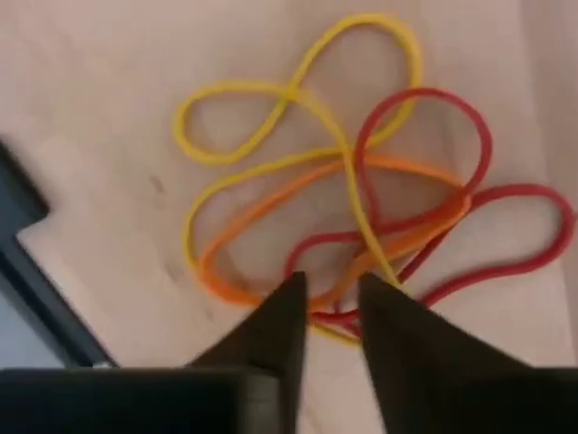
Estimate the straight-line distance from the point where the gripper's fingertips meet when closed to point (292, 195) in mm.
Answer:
29

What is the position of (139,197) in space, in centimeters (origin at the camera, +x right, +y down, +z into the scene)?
(-4.1, -0.5, 10.8)

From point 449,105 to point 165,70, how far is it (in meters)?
0.07

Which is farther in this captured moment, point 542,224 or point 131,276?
point 131,276

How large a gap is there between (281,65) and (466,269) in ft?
0.24

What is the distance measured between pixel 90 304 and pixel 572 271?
144 mm

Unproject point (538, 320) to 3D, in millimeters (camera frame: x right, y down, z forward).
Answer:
(72, 30, 109)

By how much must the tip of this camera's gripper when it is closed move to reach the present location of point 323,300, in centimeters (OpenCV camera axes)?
(-0.4, 0.5, 0.4)

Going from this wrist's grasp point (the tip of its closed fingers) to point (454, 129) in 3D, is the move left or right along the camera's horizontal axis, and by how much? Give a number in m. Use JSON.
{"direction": "right", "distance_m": 0.025}

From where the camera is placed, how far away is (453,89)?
0.282 feet

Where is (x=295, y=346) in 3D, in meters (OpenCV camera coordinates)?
(0.001, 0.023, 0.068)

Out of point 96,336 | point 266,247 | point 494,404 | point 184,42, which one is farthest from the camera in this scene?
point 96,336

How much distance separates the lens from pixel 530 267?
101mm

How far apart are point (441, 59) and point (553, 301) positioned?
75 millimetres

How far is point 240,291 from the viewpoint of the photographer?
0.381 feet

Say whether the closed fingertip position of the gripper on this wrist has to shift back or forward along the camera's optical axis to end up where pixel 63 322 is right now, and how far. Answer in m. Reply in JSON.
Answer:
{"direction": "forward", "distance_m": 0.025}

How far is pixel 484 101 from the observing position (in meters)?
0.09

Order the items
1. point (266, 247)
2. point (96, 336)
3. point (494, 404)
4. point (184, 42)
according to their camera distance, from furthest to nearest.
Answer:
point (96, 336) > point (266, 247) > point (184, 42) > point (494, 404)

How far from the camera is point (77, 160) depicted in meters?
0.11

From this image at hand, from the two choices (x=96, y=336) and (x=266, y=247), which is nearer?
(x=266, y=247)

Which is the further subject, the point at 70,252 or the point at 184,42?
the point at 70,252

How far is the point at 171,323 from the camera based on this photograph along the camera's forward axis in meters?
0.13

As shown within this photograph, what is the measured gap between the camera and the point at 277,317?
0.251ft

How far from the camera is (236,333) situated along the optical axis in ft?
0.23

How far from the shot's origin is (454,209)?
0.10m

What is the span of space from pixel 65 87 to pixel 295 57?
0.06 metres
